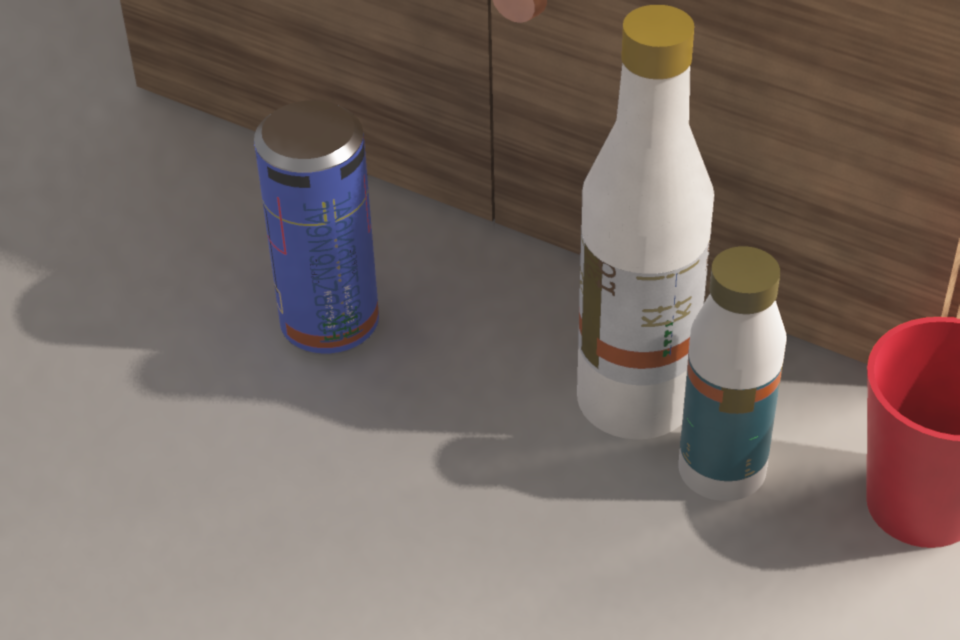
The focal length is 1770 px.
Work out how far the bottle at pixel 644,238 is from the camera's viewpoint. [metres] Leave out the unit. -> 0.794
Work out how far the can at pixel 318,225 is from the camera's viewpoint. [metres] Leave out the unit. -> 0.866
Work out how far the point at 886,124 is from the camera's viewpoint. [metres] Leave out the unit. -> 0.815
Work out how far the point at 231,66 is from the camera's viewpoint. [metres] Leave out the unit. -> 1.037
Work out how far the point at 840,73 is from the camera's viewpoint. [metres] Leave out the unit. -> 0.811
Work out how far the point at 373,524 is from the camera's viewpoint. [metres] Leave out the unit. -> 0.855
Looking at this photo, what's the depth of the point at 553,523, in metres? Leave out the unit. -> 0.854
